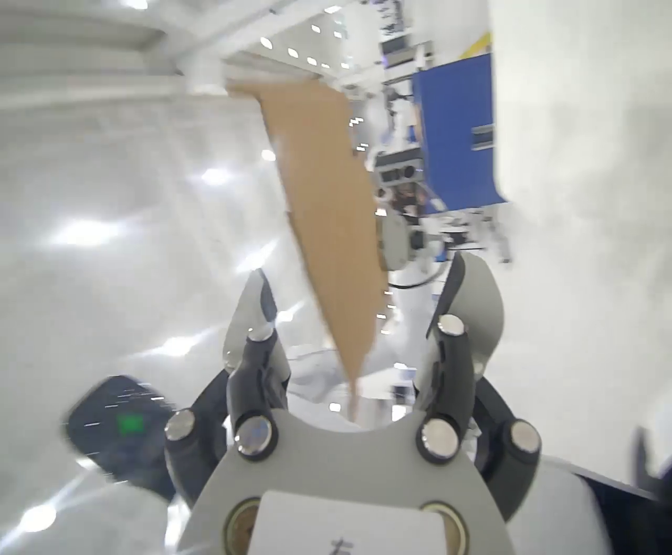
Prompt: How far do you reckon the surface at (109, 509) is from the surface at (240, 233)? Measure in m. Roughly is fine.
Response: About 4.3 m, straight-line.

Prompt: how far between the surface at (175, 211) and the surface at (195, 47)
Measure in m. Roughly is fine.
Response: Roughly 2.7 m.

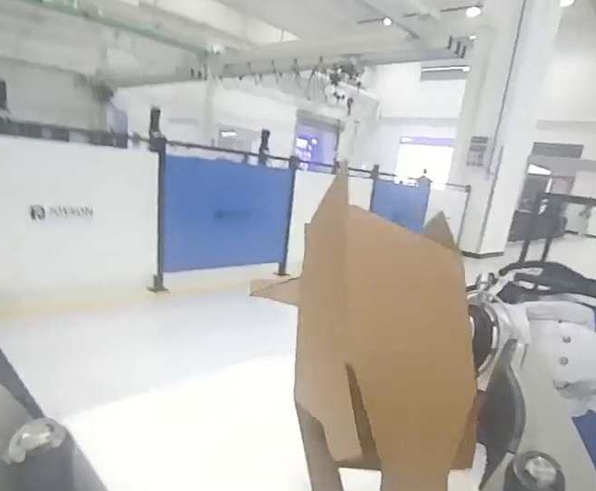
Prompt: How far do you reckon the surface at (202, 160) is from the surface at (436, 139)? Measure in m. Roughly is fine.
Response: About 4.2 m, straight-line.

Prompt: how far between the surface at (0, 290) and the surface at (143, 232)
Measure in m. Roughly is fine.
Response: Roughly 1.1 m.

